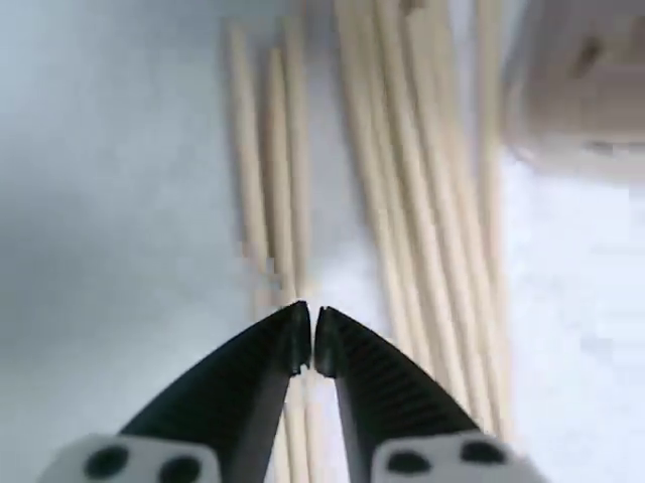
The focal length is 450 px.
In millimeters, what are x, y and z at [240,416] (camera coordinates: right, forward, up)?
(-17, 86, -33)

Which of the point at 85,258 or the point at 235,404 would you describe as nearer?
the point at 235,404

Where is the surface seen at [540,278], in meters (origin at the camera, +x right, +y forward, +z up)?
(0.067, 0.146, -0.012)

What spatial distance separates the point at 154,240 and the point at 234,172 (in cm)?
3.2

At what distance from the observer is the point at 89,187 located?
0.14 metres

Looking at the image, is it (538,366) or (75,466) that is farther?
(538,366)

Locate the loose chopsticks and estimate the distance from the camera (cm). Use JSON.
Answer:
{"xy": [404, 200], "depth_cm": 13.5}

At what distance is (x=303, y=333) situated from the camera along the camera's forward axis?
0.405ft

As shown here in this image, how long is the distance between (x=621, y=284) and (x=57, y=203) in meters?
0.18

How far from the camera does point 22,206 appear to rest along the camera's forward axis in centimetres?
13.5

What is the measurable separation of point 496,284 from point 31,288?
144mm

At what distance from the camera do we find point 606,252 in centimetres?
14.5

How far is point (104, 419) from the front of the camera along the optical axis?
15.0 cm

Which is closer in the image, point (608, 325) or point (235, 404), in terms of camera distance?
point (235, 404)

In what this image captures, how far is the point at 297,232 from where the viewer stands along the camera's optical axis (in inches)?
5.54

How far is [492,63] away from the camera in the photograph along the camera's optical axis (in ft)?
0.41

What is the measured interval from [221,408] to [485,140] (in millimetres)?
99

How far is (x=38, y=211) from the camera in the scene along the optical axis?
0.445 feet
